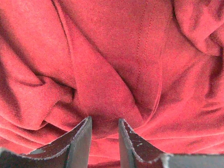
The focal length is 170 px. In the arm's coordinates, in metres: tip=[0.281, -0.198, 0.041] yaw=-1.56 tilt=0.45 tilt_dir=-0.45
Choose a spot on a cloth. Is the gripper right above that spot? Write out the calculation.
Cloth: pixel (116, 50)
Spot straight below the gripper: (104, 120)
Offset right in the picture ≈ 0.016 m
Offset up in the picture ≈ 0.058 m
Picture right, in the arm's axes = (cos(yaw), sin(yaw)) = (cos(-1.56), sin(-1.56)) = (0.011, -1.000)
Picture up, in the arm's axes = (-sin(yaw), cos(yaw)) = (1.000, 0.011)
Move = offset right * picture right + offset up * picture up = 0.016 * (0.011, -1.000) + 0.058 * (1.000, 0.011) = (0.058, -0.015) m
New position = tip + move = (0.281, -0.198) + (0.058, -0.015) = (0.339, -0.213) m
Length of the move = sqrt(0.058^2 + (-0.015)^2) = 0.060 m
Lined up (within 0.02 m)? 0.060 >= 0.02, so no
